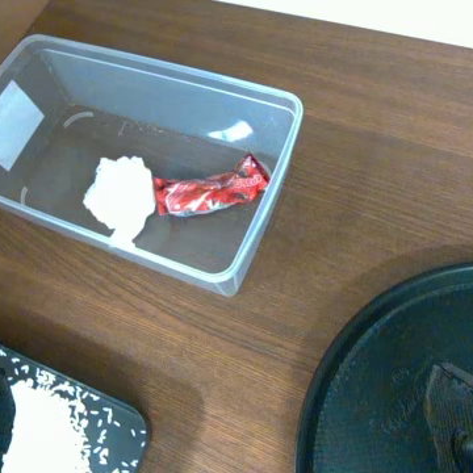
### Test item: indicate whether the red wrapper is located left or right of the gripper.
left

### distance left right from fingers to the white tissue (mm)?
109 to the left

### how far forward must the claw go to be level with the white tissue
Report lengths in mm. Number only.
344

